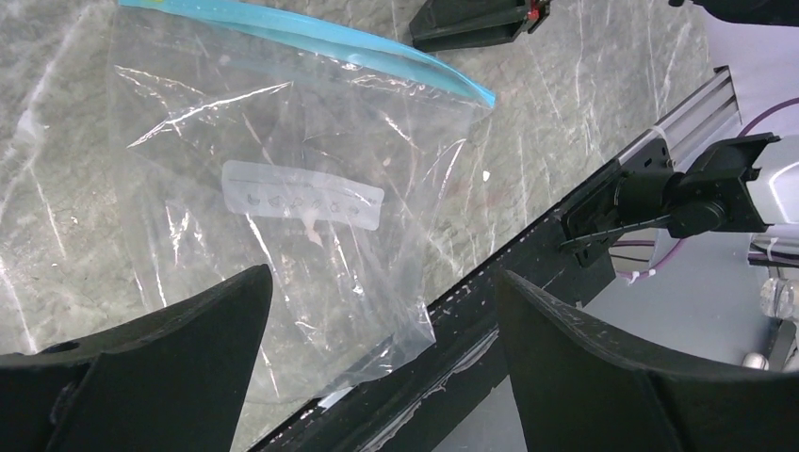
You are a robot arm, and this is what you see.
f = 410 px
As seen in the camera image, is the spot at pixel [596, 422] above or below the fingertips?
below
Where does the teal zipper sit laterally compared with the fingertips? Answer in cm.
left by 7.3 centimeters
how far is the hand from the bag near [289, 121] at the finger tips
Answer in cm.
approx. 20.0 centimeters
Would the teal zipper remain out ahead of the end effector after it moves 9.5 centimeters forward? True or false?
true
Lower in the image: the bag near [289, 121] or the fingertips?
the fingertips
